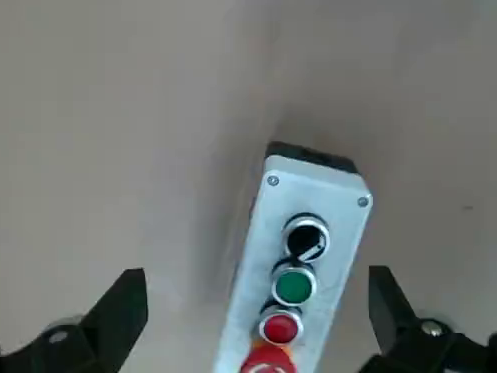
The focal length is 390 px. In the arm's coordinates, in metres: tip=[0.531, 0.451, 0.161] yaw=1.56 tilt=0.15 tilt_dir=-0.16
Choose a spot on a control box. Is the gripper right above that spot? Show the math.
Control box: at (313, 202)
Spot straight below the gripper: (271, 188)
Error right in the image: about 0.025 m
Error up in the image: about -0.009 m
Image right, in the arm's axes = (cos(yaw), sin(yaw)) = (cos(1.56), sin(1.56)) = (0.011, 1.000)
Image up, in the arm's axes = (-sin(yaw), cos(yaw)) = (-1.000, 0.011)
Move = error right * image right + error up * image up = 0.025 * (0.011, 1.000) + (-0.009) * (-1.000, 0.011) = (0.009, 0.025) m
Target = tip + move = (0.531, 0.451) + (0.009, 0.025) = (0.540, 0.476) m
Distance to move = sqrt(0.009^2 + 0.025^2) = 0.027 m
Lined up (within 0.02 m)? 0.027 >= 0.02, so no
